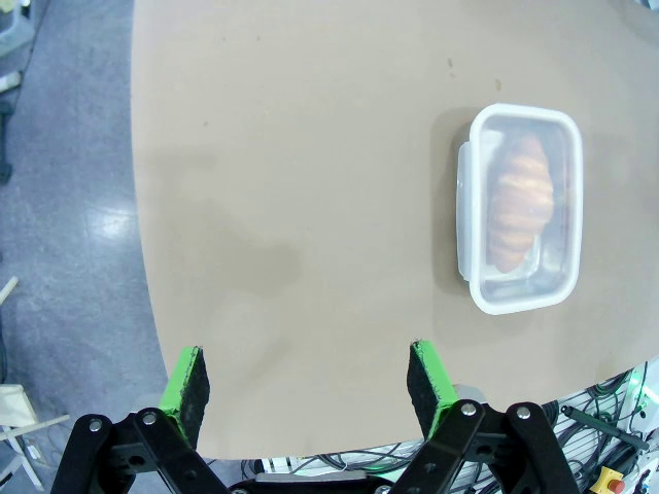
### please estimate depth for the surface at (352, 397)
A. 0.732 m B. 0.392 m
B.

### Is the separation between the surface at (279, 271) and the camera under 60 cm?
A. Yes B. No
A.

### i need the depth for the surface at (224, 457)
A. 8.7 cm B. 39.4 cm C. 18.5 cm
B.

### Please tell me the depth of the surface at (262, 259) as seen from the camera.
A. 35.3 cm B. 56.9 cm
A.

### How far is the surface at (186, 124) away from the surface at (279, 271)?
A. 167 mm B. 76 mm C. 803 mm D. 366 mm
A.

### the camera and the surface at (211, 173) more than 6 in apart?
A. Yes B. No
A.

